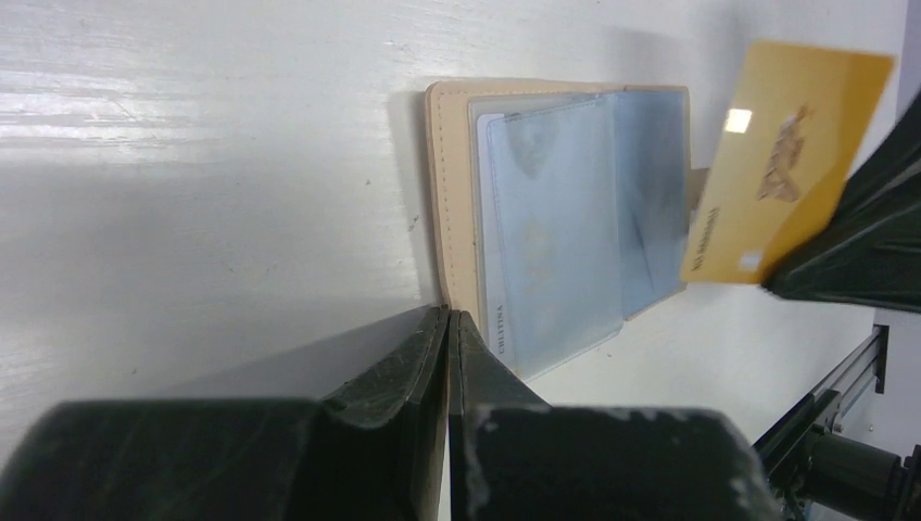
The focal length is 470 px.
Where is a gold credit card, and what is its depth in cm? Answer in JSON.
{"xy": [810, 87], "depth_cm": 15.6}
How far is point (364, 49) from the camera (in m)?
0.129
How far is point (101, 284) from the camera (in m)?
0.098
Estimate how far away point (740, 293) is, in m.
0.305
